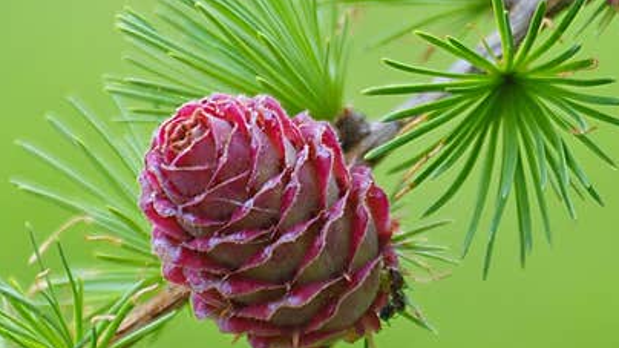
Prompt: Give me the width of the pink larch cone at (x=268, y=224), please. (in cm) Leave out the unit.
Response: 1.8

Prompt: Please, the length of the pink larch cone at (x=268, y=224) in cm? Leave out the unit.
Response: 2.5

